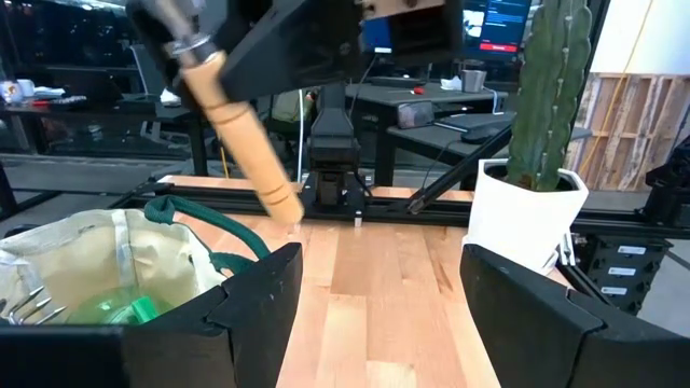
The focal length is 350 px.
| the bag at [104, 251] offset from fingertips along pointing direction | 15.0 centimetres |
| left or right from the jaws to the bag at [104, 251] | left |
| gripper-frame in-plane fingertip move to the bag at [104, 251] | left 20.8 centimetres / down 8.1 centimetres |
